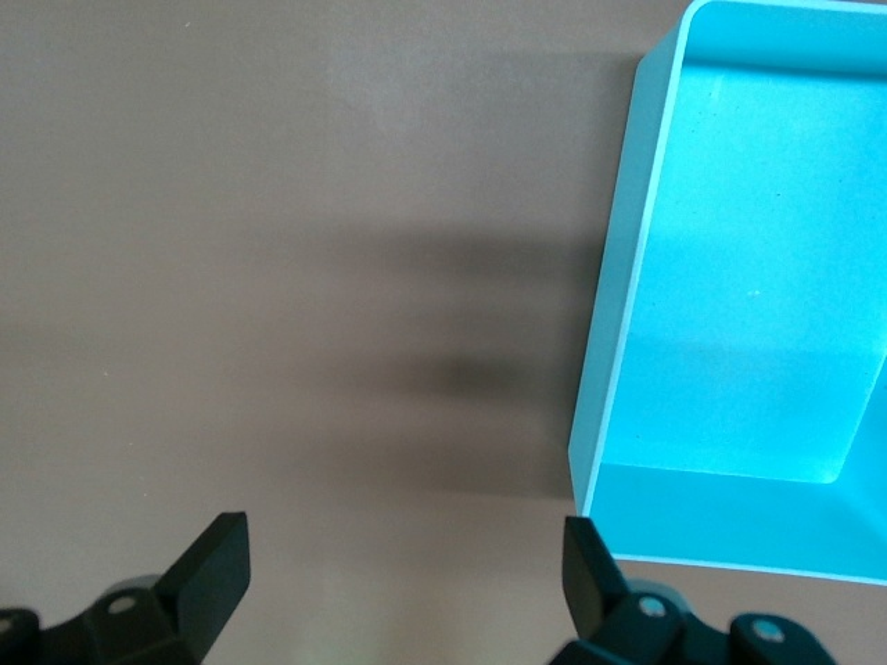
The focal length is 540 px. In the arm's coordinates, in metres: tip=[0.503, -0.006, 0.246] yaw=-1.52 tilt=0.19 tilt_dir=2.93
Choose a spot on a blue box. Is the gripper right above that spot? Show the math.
Blue box: pixel (728, 442)
Where the gripper would land: (445, 314)
Gap right in the picture ≈ 0.224 m
Gap up in the picture ≈ -0.106 m
Picture right, in the arm's axes = (cos(yaw), sin(yaw)) = (cos(-1.52), sin(-1.52)) = (0.051, -0.999)
Picture up, in the arm's axes = (-sin(yaw), cos(yaw)) = (0.999, 0.051)
Move = gap right × picture right + gap up × picture up = 0.224 × (0.051, -0.999) + (-0.106) × (0.999, 0.051) = (-0.094, -0.229) m
Goal = tip + move = (0.503, -0.006) + (-0.094, -0.229) = (0.409, -0.235) m
Length of the move = √((-0.094)² + (-0.229)²) = 0.248 m
Lined up (within 0.02 m)? 0.248 ≥ 0.02, so no
